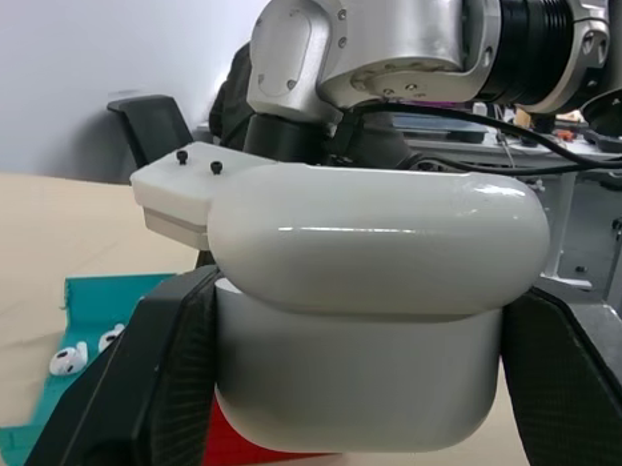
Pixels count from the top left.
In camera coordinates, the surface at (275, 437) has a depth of 8.7 cm.
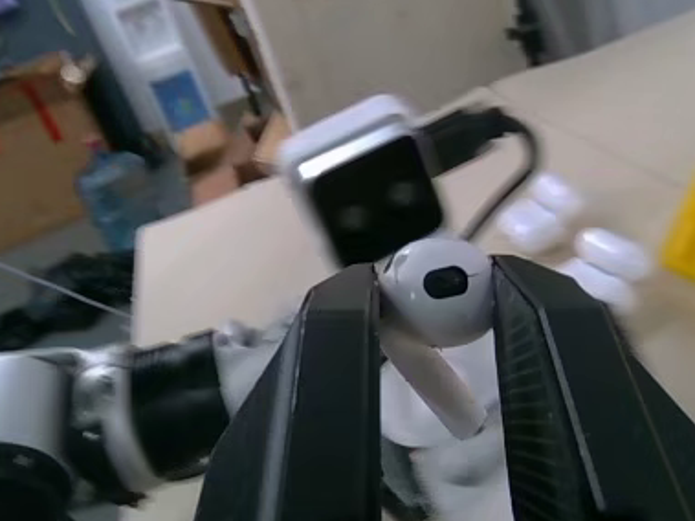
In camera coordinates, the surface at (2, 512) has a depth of 28.0 cm.
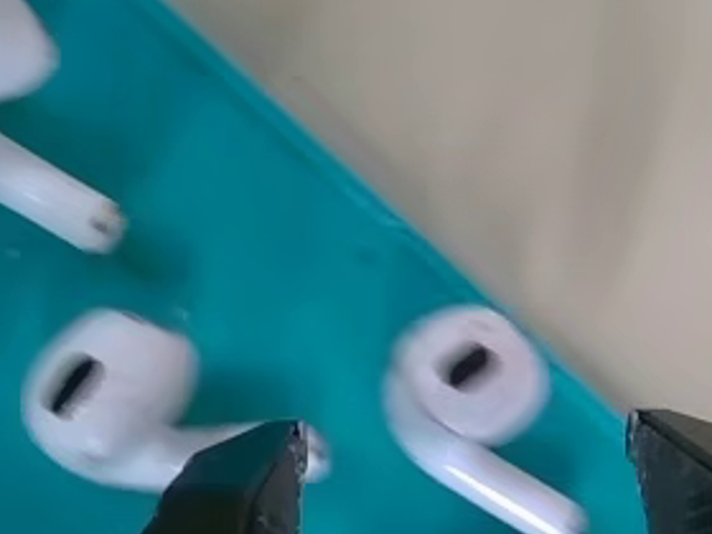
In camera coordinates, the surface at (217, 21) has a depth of 13.4 cm.
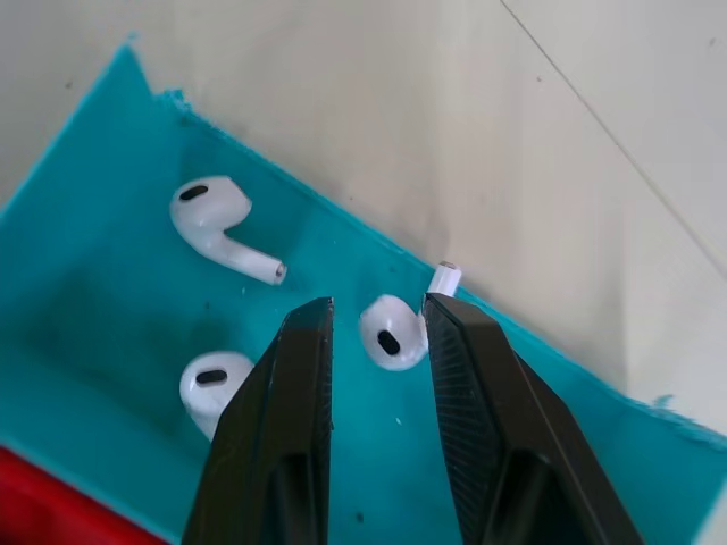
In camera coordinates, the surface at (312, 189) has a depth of 13.1 cm.
